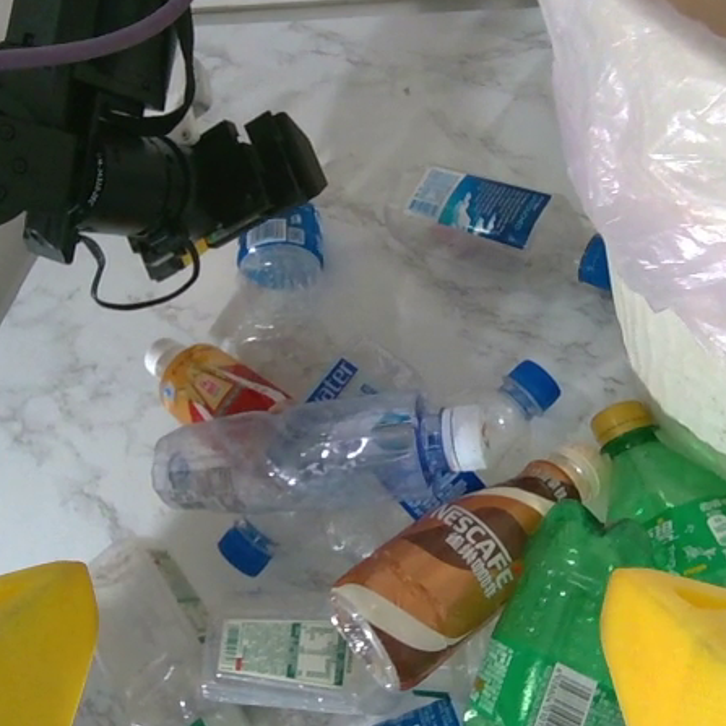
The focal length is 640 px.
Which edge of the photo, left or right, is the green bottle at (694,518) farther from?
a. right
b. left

b.

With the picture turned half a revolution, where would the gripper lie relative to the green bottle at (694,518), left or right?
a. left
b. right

b.

